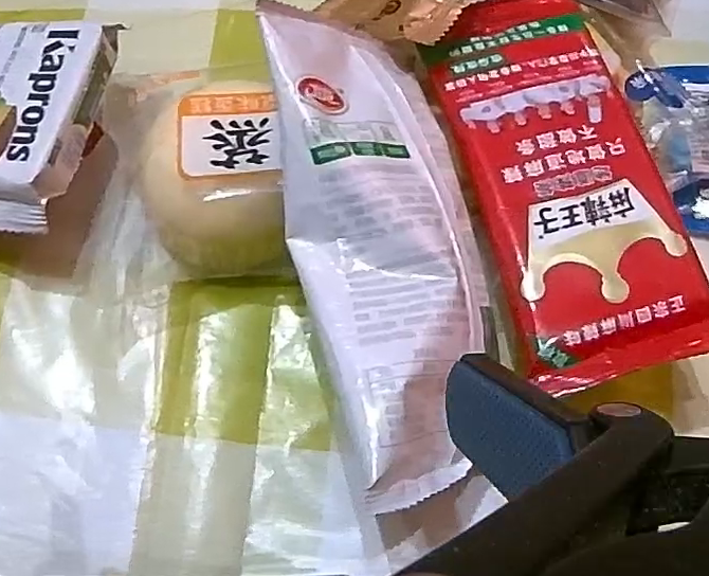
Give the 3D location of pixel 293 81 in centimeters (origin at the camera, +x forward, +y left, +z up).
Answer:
(20.6, 1.6, 5.5)

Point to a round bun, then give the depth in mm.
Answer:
(217, 183), 219 mm

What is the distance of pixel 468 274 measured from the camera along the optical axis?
21.1 centimetres

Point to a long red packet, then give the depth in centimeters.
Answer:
[571, 183], 22.7 centimeters

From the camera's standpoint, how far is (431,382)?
0.19 meters

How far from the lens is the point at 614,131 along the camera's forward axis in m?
0.23

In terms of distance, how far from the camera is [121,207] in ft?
0.85

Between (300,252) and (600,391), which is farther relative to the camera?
(600,391)

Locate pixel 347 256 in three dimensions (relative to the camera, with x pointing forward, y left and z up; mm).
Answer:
(205, 2, 8)

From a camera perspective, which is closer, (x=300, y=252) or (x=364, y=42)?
(x=300, y=252)

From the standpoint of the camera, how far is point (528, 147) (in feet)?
0.77

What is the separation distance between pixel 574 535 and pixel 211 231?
0.17 metres

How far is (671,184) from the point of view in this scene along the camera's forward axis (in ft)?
0.88

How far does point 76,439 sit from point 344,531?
0.09 meters

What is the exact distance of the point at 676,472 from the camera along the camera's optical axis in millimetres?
92

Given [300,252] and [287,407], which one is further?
[287,407]

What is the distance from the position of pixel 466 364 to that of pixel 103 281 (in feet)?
0.50

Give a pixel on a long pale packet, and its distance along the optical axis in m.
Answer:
(365,247), 0.204 m

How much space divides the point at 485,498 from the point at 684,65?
0.18 metres

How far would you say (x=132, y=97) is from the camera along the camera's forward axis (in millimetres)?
275
